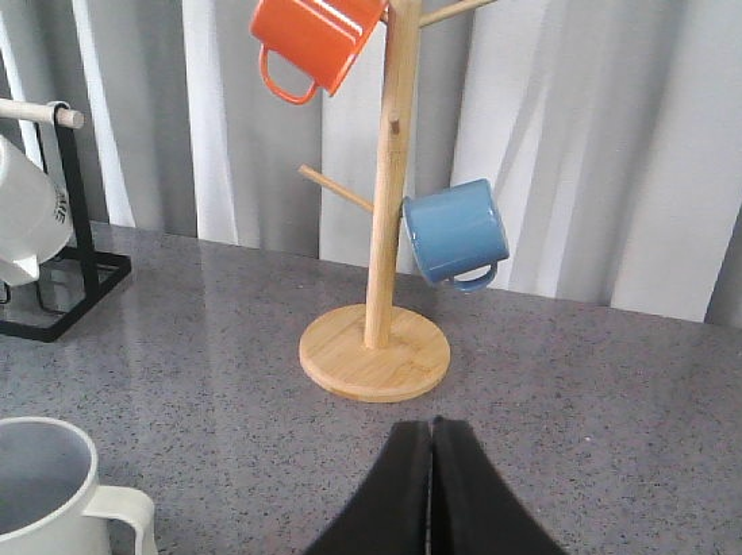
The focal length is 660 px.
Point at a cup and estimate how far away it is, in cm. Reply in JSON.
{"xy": [454, 228], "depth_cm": 49.1}
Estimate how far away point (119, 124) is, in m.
0.678
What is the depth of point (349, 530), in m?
0.079
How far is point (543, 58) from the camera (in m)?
0.568
